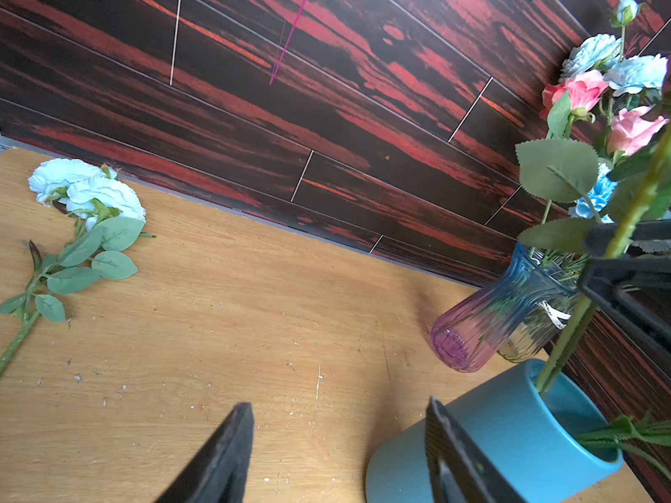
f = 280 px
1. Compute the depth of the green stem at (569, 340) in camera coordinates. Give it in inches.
Roughly 7.3 inches.
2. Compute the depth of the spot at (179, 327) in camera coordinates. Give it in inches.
Roughly 12.8 inches.
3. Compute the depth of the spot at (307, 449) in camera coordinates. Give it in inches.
Roughly 11.7 inches.
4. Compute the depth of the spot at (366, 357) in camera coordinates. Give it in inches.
Roughly 16.7 inches.
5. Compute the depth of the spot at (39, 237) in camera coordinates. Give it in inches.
Roughly 12.6 inches.
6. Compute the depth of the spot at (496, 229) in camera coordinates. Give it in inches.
Roughly 26.8 inches.
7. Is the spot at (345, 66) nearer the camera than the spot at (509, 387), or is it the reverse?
The spot at (509, 387).
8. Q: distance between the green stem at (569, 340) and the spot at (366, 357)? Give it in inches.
Roughly 10.9 inches.
